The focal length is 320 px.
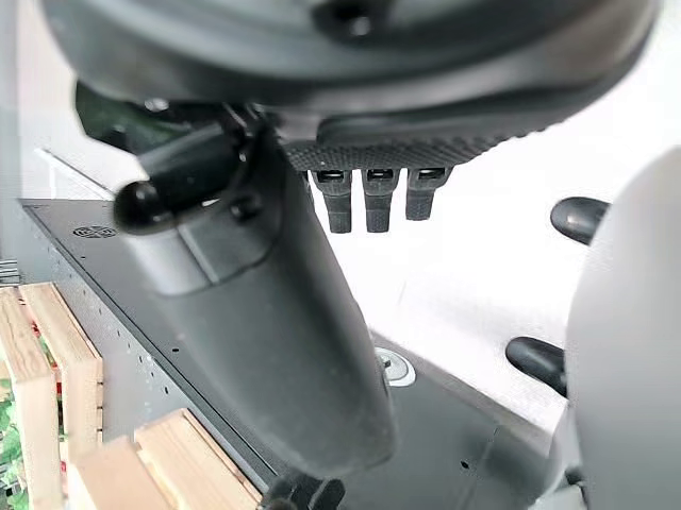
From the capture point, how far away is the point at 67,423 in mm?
622

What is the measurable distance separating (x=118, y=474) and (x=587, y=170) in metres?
0.76

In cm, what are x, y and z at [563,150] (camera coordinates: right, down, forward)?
(34.2, -17.2, 49.1)

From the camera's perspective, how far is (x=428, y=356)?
660 millimetres

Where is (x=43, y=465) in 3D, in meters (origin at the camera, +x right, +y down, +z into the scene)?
(-0.595, 0.408, 0.622)

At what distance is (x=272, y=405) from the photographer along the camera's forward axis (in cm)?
6.8

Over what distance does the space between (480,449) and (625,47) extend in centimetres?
59.6

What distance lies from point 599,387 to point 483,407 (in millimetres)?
515

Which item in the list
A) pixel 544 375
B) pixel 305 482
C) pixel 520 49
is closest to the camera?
pixel 520 49

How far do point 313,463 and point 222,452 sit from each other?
42.7cm

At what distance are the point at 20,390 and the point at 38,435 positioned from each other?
0.10 meters

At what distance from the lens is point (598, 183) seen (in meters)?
0.47

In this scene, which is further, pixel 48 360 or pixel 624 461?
pixel 48 360

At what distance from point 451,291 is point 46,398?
0.78 metres

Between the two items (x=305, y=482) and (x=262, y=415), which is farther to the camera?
(x=305, y=482)

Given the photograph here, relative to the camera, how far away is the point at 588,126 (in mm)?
467

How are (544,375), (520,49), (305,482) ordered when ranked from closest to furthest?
(520,49) < (305,482) < (544,375)

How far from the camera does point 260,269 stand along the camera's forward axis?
0.06 m

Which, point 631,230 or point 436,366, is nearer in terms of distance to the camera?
point 631,230

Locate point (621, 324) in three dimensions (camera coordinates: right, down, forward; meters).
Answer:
(0.133, 0.029, 0.150)

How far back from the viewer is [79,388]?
61.0cm

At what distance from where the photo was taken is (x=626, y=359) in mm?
145

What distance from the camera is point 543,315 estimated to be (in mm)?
533
